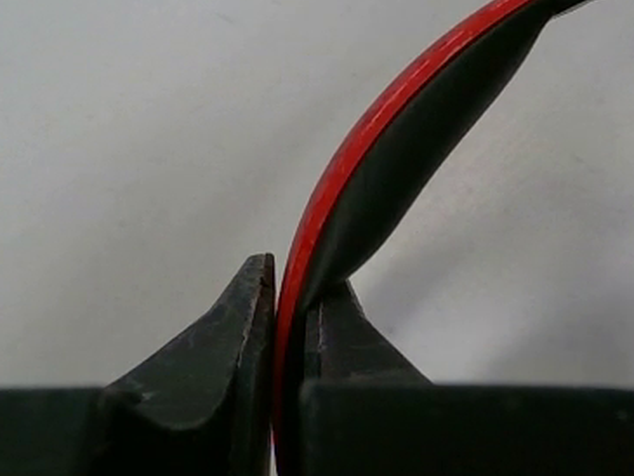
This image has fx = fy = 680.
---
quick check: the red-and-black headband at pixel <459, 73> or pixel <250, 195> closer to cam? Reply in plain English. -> The red-and-black headband at pixel <459, 73> is the nearer one.
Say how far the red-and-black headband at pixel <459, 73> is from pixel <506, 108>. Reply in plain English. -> Somewhere around 0.208m.
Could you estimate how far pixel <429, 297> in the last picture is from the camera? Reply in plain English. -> Its depth is about 0.301m.
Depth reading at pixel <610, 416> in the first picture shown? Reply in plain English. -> That's 0.034m.
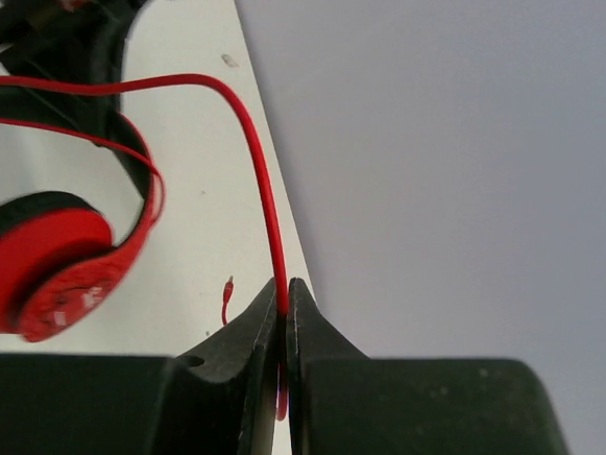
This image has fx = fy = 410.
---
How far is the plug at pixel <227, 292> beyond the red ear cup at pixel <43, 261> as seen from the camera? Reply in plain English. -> Estimated 0.393m.
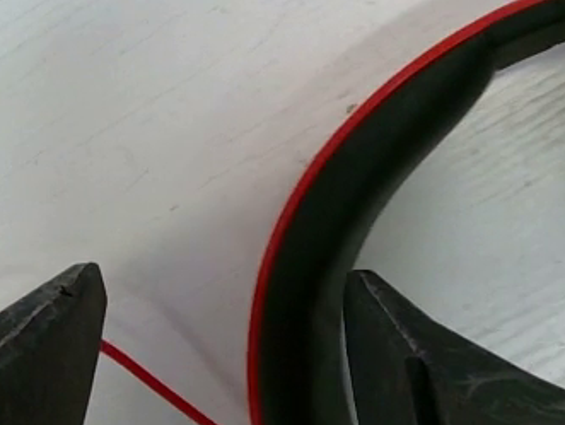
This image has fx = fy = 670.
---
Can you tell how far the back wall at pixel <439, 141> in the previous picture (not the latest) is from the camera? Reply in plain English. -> 0.541m.
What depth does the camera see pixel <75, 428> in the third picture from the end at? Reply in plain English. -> Its depth is about 0.039m.
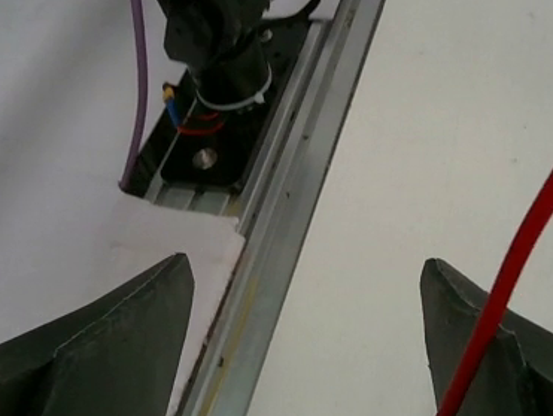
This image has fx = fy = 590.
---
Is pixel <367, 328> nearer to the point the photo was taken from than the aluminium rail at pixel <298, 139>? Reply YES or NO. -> YES.
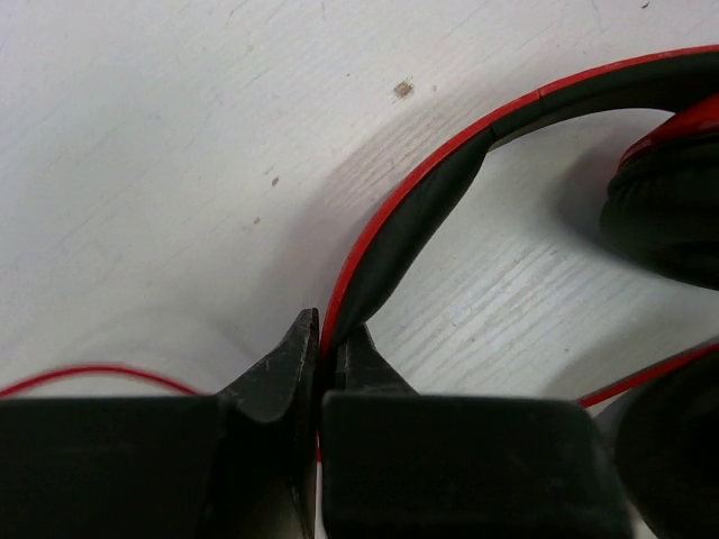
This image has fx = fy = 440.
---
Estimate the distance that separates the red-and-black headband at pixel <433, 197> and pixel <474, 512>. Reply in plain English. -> Approximately 0.096m.
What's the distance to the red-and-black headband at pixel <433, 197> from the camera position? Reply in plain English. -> Looks like 0.117m.
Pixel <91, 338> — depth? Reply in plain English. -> Close to 0.149m.
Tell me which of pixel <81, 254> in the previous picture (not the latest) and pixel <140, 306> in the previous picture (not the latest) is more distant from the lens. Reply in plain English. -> The more distant is pixel <81, 254> in the previous picture (not the latest).
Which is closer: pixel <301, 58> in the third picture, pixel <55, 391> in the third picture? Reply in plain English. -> pixel <55, 391> in the third picture
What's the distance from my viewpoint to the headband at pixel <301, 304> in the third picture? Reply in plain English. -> About 0.173m.
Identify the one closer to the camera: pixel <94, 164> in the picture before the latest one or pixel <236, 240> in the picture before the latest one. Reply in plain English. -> It's pixel <236, 240> in the picture before the latest one.
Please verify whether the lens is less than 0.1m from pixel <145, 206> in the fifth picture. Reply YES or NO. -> NO.
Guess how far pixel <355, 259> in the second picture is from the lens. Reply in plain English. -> Estimated at 0.657m.
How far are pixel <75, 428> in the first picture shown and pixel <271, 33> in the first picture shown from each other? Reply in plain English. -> My estimate is 0.308m.
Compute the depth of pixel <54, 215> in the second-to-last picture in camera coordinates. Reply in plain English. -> Close to 0.479m.
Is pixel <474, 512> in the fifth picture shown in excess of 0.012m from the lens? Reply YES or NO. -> YES.
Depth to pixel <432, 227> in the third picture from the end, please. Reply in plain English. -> Somewhere near 0.181m.
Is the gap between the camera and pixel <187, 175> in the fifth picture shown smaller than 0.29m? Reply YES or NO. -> YES.
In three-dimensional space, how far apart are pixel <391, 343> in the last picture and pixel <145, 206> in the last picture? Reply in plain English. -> I get 0.095m.
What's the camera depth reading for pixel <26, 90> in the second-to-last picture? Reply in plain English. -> I'd estimate 0.590m.
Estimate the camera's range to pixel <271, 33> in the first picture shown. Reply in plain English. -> Depth: 0.327m.
